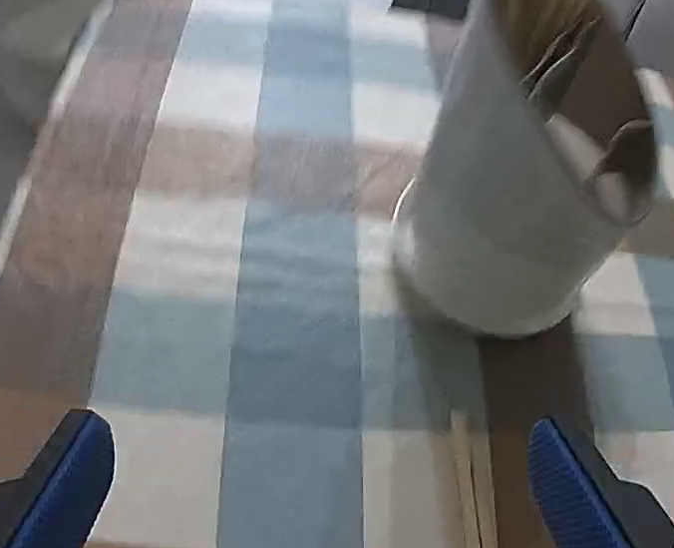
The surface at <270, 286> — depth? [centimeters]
31.8
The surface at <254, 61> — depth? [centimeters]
41.9
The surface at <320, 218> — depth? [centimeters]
35.0
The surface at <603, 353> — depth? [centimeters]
33.6
